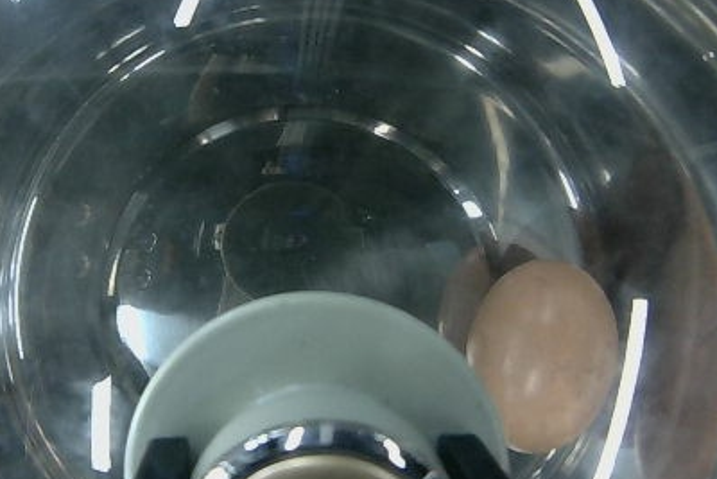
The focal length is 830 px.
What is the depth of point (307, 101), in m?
0.262
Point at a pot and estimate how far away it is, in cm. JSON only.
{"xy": [382, 122], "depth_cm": 25.8}
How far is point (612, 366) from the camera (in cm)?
23.0
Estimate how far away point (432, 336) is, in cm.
15.3
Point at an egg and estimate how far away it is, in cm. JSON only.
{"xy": [542, 350], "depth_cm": 23.6}
